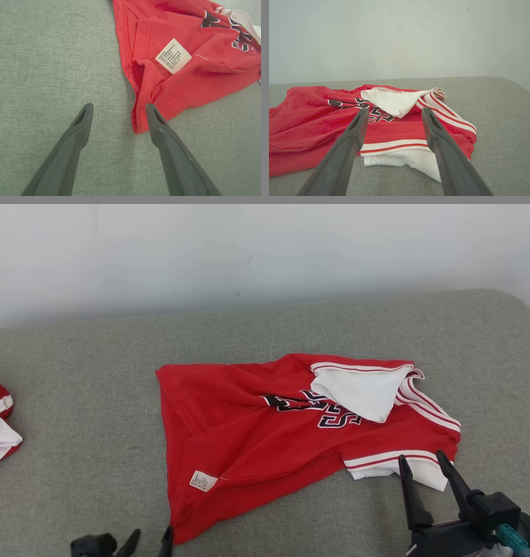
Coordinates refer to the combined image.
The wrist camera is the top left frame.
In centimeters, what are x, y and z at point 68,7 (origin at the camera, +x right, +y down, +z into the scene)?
(-7.6, -11.1, 15.4)

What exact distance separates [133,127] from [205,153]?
8.7 cm

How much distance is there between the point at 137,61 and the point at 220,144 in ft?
0.444

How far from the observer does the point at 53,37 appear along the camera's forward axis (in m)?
0.128

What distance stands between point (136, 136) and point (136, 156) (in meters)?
0.017

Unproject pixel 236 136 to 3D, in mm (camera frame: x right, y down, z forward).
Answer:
(133, 49, 174)

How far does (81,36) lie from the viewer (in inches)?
5.55

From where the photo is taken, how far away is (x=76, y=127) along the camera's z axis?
7.7 cm

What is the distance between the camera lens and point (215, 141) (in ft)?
0.516

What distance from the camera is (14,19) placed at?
121mm

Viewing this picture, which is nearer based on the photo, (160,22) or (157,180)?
(157,180)

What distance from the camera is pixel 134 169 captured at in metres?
0.111

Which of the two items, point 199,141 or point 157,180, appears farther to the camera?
point 199,141

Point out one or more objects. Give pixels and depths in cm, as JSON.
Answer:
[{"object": "white printed care label", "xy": [173, 55], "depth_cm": 14.1}]

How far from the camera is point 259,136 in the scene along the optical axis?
0.193 m

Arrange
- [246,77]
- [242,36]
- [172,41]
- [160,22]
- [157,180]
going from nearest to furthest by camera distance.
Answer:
[157,180] → [172,41] → [160,22] → [246,77] → [242,36]

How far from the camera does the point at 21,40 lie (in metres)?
0.114

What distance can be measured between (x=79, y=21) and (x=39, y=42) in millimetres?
56
